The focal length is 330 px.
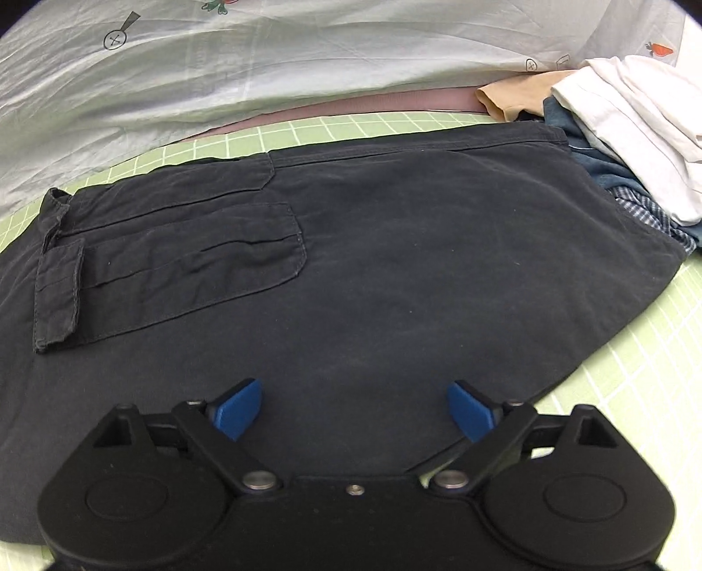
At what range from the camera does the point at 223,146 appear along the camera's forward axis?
308mm

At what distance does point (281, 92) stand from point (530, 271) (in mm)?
332

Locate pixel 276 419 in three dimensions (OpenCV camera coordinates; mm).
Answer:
(-38, 54, 143)

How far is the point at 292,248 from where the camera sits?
20.1cm

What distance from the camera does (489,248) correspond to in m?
0.220

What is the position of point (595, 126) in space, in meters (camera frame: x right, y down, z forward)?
(0.328, -0.245, 0.310)

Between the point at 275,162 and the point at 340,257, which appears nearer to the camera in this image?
the point at 340,257

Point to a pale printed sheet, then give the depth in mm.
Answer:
[219, 79], 289 mm

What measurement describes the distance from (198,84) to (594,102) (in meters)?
0.521

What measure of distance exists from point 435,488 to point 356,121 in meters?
0.402

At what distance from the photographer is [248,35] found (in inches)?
10.28

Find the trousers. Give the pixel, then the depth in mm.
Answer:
[373, 263], 202 mm

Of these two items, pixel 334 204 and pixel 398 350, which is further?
pixel 334 204

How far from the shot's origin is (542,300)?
0.197m

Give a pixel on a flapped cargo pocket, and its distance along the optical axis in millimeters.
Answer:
[175, 272], 175 millimeters

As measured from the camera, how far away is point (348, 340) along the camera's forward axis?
170 millimetres

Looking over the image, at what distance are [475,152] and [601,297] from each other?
0.189m

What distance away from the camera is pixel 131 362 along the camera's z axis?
0.146 meters

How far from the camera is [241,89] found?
307mm

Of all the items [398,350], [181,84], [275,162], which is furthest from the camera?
[181,84]
